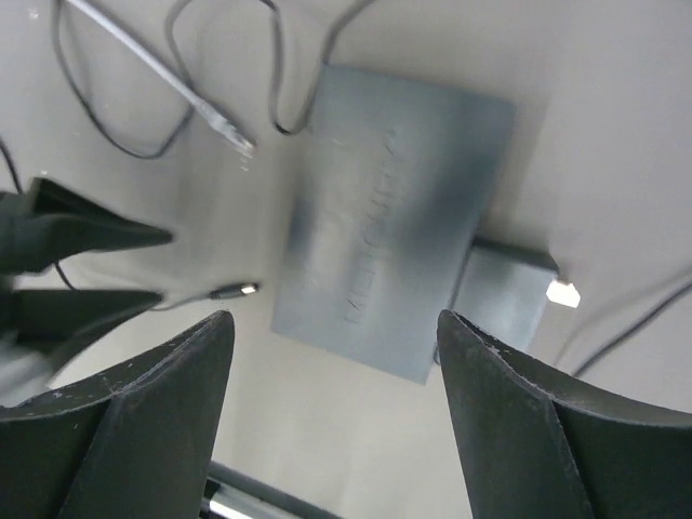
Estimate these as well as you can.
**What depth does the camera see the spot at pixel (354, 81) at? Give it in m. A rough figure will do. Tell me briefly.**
0.21 m or so.

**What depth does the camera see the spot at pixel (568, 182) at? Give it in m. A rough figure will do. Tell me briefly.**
0.22 m or so.

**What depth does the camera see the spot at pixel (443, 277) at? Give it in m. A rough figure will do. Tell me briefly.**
0.22 m or so.

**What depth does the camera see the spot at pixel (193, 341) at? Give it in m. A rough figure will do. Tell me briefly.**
0.11 m or so.

